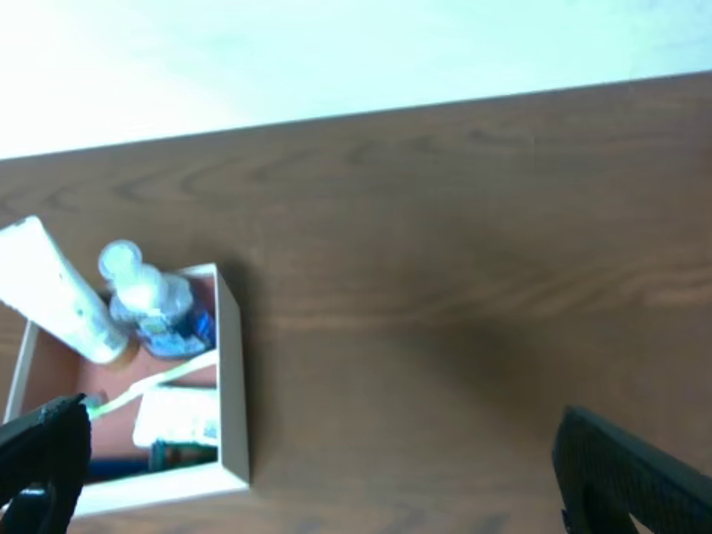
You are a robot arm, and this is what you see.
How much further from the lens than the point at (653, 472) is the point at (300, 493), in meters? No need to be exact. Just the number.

0.36

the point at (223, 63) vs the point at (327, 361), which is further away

point at (223, 63)

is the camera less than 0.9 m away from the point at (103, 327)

yep

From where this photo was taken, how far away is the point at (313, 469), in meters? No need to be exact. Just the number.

0.44

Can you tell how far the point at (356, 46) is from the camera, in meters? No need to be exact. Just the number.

0.61

